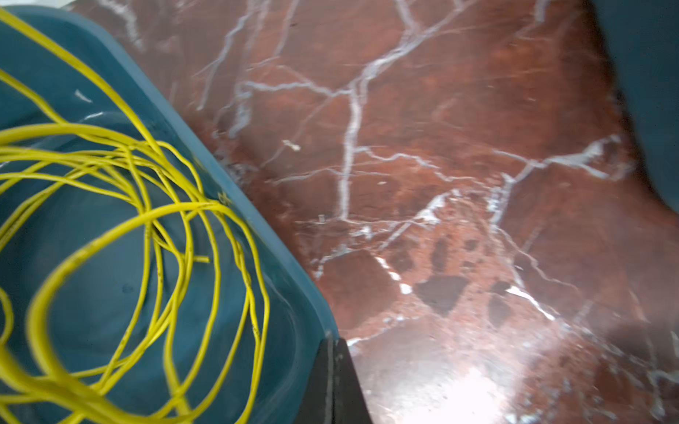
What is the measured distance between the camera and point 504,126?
0.15 metres

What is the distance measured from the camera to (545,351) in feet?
0.47

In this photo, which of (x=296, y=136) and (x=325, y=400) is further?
(x=296, y=136)

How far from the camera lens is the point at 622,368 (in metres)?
0.14

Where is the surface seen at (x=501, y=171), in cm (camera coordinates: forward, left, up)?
(14.8, -9.6, 2.2)

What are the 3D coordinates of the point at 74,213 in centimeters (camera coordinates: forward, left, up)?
(17.0, 18.7, -0.1)

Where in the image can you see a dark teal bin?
(234, 197)

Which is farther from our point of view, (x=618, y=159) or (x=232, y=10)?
(x=232, y=10)

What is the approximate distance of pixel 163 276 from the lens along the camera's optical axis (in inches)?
6.56

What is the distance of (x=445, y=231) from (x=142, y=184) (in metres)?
0.20

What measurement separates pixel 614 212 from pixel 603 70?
7.6cm

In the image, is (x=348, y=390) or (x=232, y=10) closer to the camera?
(x=348, y=390)

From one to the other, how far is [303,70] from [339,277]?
0.13 metres

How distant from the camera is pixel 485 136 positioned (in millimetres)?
150

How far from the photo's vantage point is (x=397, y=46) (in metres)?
0.16

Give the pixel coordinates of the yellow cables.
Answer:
(147, 222)

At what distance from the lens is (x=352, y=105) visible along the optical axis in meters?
0.16

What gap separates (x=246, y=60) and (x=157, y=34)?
73 mm

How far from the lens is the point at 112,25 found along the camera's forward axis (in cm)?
18.1
